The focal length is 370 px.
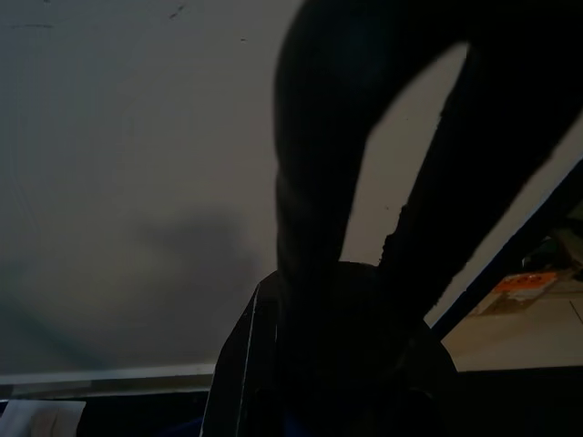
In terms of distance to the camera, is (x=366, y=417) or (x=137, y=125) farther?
(x=137, y=125)

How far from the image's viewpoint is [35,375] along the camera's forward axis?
20.45 inches

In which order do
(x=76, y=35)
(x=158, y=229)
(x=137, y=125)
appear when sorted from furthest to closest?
(x=158, y=229), (x=137, y=125), (x=76, y=35)

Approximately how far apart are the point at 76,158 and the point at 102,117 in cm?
4.4

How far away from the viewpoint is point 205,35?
21.1 cm

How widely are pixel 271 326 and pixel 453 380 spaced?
1.41 inches

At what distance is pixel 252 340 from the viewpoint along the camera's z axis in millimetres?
72

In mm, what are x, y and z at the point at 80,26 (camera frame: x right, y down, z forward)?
(-117, -103, 203)

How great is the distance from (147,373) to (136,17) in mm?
504

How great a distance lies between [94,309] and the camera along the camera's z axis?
1.350 feet

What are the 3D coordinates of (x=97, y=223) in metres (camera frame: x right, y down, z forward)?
(-0.167, 0.009, 0.314)

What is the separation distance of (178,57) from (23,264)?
0.266 meters

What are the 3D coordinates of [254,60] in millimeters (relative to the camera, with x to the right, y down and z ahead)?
(-23, -92, 223)

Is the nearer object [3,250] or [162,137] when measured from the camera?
[162,137]

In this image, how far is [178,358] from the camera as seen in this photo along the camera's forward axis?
0.515 metres

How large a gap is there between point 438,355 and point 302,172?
0.047 m

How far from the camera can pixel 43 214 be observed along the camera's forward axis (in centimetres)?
30.2

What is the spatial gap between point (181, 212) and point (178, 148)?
6.6 centimetres

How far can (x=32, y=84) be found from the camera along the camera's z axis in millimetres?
224

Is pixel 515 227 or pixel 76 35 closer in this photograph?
pixel 76 35

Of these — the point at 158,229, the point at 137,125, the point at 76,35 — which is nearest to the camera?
the point at 76,35

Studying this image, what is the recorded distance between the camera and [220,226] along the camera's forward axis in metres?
0.327

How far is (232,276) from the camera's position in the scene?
383 millimetres
